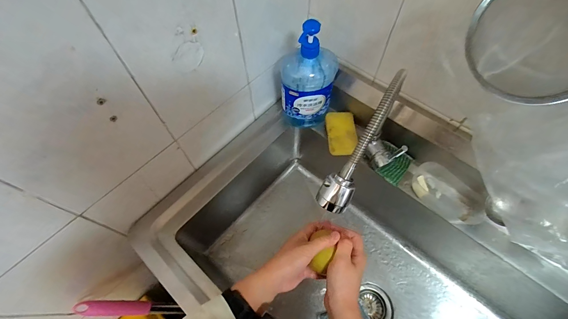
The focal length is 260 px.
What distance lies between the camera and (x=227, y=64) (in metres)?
0.501

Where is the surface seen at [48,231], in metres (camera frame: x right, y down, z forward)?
(-0.368, 0.113, 0.410)

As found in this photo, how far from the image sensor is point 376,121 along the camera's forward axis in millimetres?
352

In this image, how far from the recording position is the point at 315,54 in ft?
1.682

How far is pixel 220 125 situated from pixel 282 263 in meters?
0.340

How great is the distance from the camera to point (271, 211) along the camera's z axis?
0.808 meters

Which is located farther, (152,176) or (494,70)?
(152,176)

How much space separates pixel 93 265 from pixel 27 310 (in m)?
0.114

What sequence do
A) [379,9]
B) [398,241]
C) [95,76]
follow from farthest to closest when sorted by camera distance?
[398,241]
[379,9]
[95,76]

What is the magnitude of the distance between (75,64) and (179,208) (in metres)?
0.343

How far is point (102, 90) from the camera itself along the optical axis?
351mm

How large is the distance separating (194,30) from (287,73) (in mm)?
203

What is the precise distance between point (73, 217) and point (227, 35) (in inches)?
15.70

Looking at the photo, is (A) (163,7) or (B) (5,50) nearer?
(B) (5,50)

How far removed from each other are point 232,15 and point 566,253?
520 mm

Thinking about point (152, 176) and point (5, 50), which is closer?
point (5, 50)

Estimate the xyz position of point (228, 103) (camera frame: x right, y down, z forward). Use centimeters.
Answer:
(-12.1, -12.2, 56.9)

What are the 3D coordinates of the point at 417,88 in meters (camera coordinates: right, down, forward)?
(0.270, -0.143, 0.530)

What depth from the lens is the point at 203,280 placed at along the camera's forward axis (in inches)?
19.83

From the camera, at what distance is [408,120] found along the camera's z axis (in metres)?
0.802

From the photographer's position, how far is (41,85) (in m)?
0.298

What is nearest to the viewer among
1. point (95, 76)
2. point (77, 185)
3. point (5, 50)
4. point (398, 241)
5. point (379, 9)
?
point (5, 50)

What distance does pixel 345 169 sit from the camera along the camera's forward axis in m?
0.380
